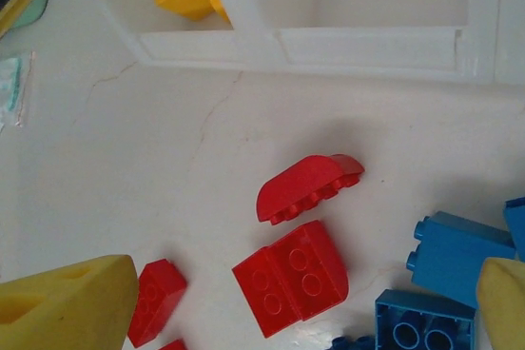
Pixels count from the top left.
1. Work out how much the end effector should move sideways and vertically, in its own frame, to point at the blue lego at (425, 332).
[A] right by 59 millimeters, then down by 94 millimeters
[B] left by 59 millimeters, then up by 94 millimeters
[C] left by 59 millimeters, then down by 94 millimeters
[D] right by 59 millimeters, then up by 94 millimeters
A
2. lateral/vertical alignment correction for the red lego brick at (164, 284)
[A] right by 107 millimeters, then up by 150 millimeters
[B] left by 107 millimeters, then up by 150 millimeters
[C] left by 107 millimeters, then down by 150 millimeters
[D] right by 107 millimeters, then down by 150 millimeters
C
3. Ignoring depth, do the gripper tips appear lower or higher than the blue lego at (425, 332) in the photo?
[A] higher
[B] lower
A
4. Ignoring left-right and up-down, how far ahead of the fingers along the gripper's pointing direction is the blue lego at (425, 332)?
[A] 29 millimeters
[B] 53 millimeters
B
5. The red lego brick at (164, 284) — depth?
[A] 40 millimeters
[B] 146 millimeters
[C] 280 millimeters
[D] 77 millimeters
C
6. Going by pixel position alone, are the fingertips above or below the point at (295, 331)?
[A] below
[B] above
B
